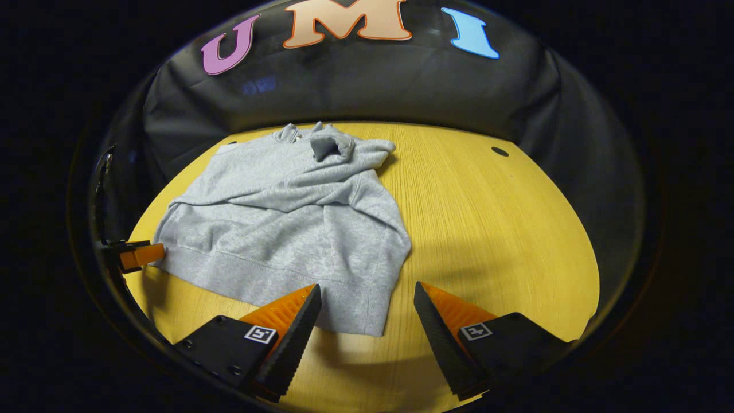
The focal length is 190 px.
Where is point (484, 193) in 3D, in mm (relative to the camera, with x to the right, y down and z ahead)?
(194, -33, 261)

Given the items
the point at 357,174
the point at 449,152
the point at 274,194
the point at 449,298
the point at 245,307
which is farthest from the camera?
the point at 449,152

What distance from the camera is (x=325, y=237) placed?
7.44 inches

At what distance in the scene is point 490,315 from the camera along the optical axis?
0.248 ft

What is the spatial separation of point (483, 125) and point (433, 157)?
0.333 meters

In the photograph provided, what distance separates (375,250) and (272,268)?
10.7 cm

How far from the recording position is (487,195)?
0.842 ft

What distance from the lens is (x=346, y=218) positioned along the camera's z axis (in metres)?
0.207

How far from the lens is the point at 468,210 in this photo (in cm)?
23.3

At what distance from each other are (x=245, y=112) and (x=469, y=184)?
0.726 meters

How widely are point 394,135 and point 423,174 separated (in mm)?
200

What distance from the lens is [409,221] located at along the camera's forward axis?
8.72 inches

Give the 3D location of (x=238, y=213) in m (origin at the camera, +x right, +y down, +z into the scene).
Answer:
(-0.182, 0.003, 0.214)

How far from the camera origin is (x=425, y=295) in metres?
0.120

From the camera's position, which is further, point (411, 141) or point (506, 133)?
point (506, 133)

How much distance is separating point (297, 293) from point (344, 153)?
0.187 meters

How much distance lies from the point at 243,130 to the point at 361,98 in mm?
474

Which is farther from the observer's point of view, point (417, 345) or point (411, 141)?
point (411, 141)

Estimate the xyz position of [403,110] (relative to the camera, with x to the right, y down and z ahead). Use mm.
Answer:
(106, -340, 469)

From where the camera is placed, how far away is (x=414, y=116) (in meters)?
0.479

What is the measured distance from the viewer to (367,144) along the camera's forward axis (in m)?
0.272

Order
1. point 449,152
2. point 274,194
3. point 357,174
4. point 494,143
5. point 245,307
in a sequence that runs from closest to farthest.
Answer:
point 245,307
point 274,194
point 357,174
point 449,152
point 494,143
